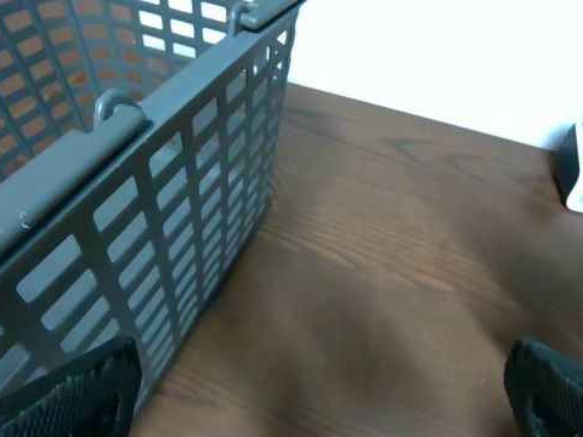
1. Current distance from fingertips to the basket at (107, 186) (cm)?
9.2 cm
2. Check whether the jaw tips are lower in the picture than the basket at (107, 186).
yes
